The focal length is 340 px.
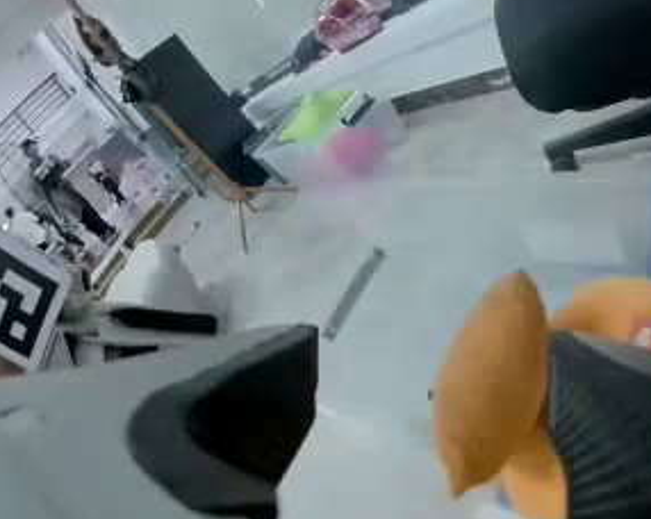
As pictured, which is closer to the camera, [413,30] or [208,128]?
[413,30]

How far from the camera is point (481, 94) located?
1.066 meters

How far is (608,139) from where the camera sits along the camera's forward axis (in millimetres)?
492

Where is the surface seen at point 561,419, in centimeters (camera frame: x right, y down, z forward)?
(5.8, 4.7, 7.9)

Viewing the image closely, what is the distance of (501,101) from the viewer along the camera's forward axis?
95.9cm

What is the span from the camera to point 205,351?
0.263 feet

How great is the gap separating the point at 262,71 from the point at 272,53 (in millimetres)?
221

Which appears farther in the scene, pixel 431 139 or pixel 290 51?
pixel 290 51

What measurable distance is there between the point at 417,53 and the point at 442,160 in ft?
1.468

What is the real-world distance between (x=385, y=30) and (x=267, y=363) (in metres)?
1.428

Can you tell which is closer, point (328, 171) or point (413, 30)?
point (413, 30)

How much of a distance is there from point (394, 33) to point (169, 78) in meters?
1.315

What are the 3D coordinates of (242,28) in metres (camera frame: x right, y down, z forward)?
(-0.576, -1.322, 1.830)

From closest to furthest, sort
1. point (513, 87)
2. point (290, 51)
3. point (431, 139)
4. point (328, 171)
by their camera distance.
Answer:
point (513, 87)
point (431, 139)
point (328, 171)
point (290, 51)

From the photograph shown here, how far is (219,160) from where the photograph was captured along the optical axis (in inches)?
76.63

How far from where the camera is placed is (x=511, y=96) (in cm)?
93.6

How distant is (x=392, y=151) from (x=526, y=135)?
1.899 ft

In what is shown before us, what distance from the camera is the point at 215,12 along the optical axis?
184.1cm

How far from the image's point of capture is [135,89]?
4.581 feet

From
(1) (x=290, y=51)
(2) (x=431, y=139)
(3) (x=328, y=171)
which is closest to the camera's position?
(2) (x=431, y=139)

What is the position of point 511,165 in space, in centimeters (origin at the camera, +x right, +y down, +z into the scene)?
(48.3, -23.6, 79.9)

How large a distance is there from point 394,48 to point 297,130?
52.5 cm

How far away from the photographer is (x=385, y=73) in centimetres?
128.0
